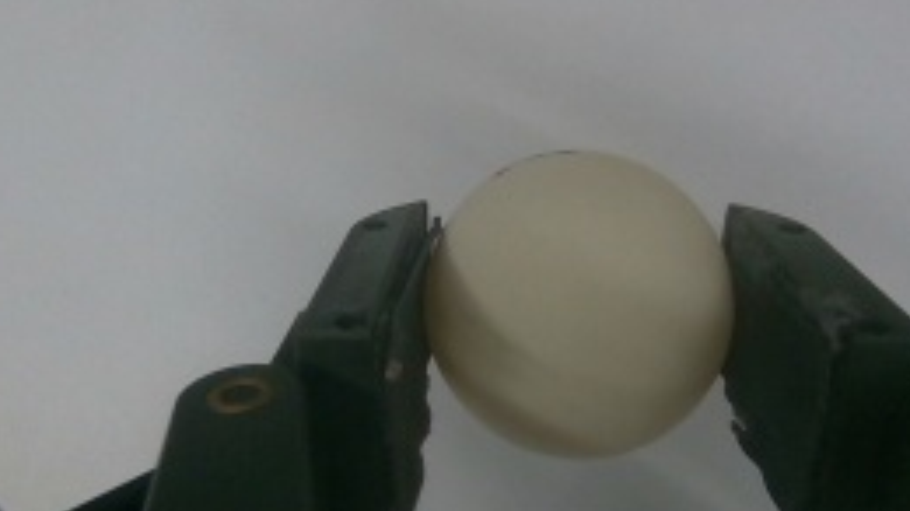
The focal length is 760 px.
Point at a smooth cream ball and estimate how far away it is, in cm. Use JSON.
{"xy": [579, 288], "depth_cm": 8.6}
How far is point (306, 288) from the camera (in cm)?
17.3
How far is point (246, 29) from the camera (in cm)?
19.8
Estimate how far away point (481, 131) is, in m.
0.186
